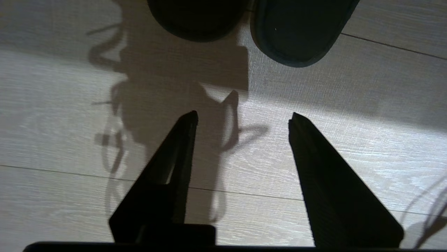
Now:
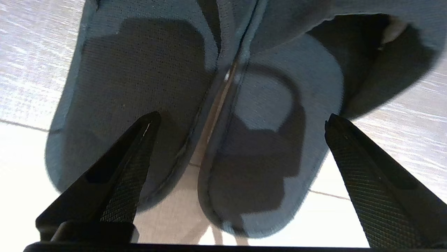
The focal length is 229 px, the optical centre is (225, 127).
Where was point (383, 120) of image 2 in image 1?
out of view
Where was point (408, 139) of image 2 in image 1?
out of view
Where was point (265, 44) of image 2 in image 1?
out of view
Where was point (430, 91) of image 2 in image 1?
out of view
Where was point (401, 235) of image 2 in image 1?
on the gripper
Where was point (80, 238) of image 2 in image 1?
on the gripper
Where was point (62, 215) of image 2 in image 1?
on the gripper
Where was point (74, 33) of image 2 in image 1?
out of view
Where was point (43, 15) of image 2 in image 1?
out of view
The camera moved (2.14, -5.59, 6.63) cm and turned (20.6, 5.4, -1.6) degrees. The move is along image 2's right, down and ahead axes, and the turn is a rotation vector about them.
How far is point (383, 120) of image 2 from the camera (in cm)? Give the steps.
In image 1: out of view, so can't triangulate
Depth by eye ≈ 17.6 cm
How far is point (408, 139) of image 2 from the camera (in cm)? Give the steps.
In image 1: out of view, so can't triangulate
Depth by eye ≈ 18.1 cm
